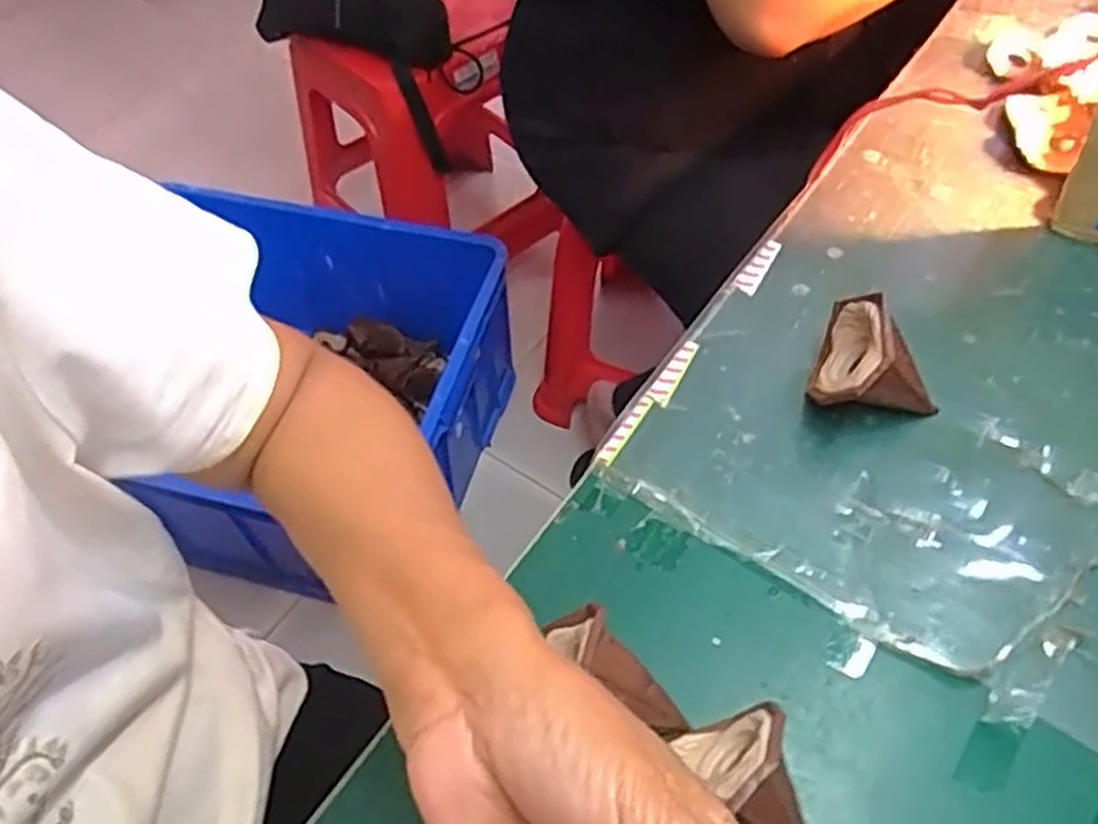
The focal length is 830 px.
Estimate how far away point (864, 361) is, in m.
0.419
